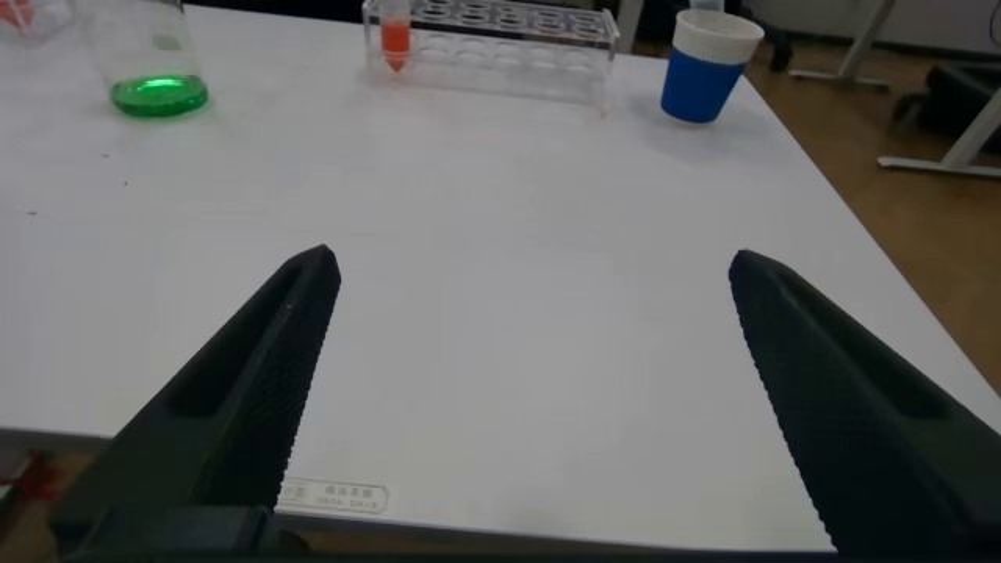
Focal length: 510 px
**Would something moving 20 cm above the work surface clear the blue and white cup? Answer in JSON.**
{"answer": true}

